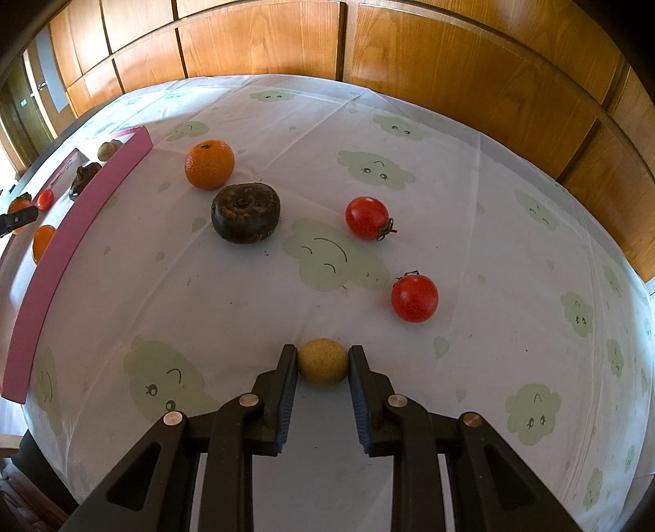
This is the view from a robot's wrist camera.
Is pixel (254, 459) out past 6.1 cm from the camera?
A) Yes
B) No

A) Yes

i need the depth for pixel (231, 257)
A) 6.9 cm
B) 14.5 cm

B) 14.5 cm

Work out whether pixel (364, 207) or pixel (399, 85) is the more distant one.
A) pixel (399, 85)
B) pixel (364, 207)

A) pixel (399, 85)

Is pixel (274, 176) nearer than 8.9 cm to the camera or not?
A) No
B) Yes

A) No

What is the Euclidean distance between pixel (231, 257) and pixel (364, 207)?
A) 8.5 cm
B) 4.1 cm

A) 8.5 cm

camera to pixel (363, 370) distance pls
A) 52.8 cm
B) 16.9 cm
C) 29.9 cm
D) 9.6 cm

D) 9.6 cm

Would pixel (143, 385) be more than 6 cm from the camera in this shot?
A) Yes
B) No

A) Yes

